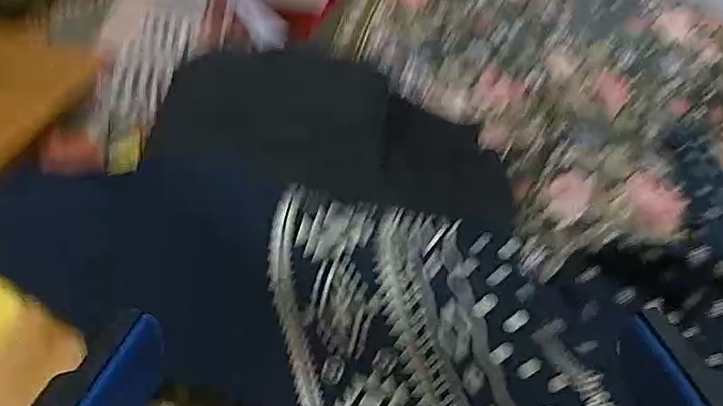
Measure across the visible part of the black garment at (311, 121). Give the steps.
Actual size ≈ 27.8 cm
Opposite edges: (168, 89), (503, 165)
Size in pixels = √((503 − 168)² + (165 − 89)²) = 344 px
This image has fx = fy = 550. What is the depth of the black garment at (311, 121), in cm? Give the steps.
Depth = focal length × actual size / size in pixels = 550 × 27.8 / 344 = 44.4 cm
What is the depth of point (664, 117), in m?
0.582
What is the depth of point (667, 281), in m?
0.297
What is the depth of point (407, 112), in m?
0.493
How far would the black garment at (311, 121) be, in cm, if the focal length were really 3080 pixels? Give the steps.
Depth = focal length × actual size / size in pixels = 3080 × 27.8 / 344 = 248.9 cm
